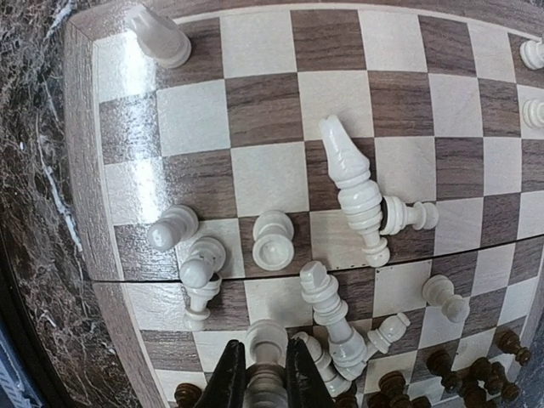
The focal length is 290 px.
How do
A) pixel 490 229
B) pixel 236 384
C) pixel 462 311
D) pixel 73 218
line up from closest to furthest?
pixel 236 384, pixel 462 311, pixel 490 229, pixel 73 218

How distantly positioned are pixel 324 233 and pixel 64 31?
7.67 inches

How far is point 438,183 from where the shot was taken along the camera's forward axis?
11.8 cm

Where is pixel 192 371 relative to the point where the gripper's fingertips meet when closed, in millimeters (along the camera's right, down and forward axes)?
(-41, 42, 49)

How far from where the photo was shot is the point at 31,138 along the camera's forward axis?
0.145 m

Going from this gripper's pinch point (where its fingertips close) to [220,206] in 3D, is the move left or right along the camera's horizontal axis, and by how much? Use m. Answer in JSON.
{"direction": "left", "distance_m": 0.019}

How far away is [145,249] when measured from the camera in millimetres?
128

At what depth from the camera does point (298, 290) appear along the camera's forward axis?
130 millimetres

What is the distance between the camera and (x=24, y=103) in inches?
5.51

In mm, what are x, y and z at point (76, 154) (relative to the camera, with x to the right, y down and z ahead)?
(-91, -25, 121)

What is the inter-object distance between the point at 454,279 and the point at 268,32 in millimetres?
150

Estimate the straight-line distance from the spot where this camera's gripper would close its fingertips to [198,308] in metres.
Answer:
0.039

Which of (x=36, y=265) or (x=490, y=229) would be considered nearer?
(x=490, y=229)

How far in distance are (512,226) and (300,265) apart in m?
0.123

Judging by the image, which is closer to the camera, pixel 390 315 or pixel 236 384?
pixel 236 384

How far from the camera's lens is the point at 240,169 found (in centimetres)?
12.0

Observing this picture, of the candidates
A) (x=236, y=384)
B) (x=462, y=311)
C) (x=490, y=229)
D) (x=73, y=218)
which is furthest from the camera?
(x=73, y=218)

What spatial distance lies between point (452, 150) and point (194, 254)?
124 millimetres

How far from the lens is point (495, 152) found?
0.114 m

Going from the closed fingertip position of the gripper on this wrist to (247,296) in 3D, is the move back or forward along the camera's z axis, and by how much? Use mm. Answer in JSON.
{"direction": "forward", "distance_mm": 38}

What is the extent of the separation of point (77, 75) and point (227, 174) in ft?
0.302

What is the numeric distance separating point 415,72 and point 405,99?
0.046 feet

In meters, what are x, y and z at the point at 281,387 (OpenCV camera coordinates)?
(0.005, 0.047, 0.065)

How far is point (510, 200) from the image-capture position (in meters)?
0.118

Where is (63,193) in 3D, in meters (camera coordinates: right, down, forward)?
(-0.124, -0.007, 0.151)

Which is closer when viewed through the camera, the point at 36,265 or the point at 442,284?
the point at 442,284

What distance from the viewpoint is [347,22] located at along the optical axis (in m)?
0.107
